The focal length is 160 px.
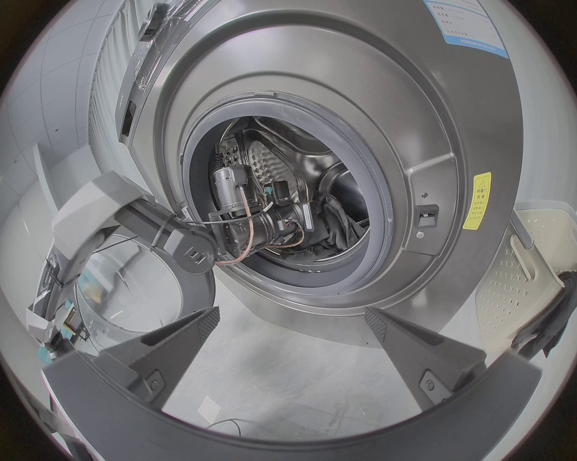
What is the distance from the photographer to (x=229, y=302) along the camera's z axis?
742 millimetres

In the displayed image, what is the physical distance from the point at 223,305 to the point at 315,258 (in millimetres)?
666

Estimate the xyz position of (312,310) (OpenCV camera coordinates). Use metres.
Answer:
(0.053, 0.178, 0.318)

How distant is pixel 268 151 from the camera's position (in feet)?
1.47

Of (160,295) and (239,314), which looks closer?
(160,295)

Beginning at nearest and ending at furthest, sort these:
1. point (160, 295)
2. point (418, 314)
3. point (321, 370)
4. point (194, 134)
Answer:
1. point (194, 134)
2. point (418, 314)
3. point (160, 295)
4. point (321, 370)

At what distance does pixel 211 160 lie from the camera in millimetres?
243

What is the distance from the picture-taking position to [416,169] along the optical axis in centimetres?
9.9

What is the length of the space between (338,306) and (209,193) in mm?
333

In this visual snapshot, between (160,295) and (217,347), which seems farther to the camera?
(217,347)

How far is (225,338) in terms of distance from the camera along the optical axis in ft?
1.87

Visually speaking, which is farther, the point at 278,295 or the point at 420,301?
the point at 278,295

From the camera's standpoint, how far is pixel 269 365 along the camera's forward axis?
1.419 ft

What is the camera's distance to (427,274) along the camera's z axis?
0.476ft

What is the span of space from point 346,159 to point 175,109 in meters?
0.22

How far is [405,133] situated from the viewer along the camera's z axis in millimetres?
86

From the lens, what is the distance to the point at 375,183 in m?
0.12

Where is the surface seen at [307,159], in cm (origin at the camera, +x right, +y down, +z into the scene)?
(5.3, -19.6, 41.0)

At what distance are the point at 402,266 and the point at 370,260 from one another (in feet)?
0.14

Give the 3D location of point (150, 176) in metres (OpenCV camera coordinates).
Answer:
(-0.299, -0.117, 0.257)

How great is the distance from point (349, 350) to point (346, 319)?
0.23 m

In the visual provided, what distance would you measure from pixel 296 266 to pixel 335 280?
0.12 metres

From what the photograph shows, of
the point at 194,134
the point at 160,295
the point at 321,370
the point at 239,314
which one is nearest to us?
the point at 194,134
